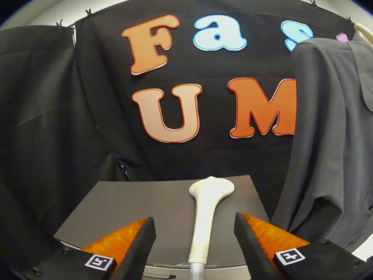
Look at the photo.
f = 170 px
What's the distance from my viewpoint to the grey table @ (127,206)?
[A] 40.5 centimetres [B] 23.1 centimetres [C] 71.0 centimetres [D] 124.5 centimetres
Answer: A
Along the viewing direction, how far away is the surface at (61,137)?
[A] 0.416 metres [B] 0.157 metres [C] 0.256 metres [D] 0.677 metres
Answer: D
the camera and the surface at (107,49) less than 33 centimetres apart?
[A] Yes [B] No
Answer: B
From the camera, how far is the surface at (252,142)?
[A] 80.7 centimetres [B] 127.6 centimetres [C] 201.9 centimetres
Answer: A
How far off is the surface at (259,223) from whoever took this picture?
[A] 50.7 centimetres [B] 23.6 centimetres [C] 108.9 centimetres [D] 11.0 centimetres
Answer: D
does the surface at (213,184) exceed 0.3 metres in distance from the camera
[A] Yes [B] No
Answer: A
